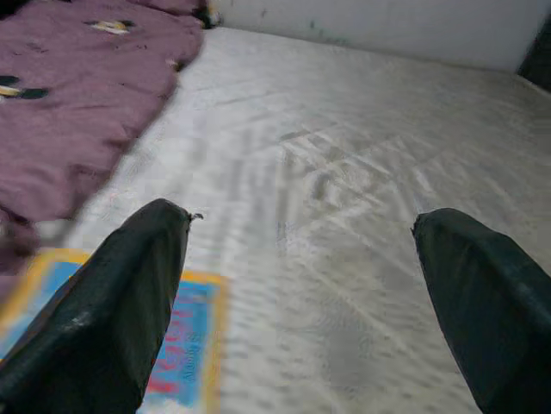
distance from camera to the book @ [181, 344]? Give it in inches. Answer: 12.4 in
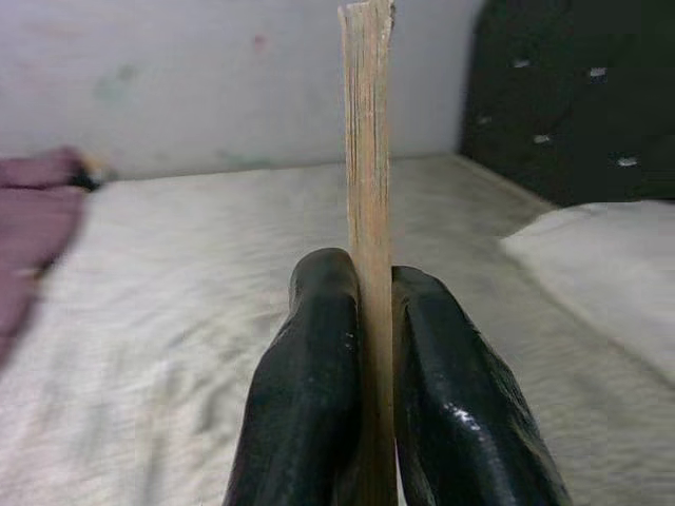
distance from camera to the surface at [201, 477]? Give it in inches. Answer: 19.4 in
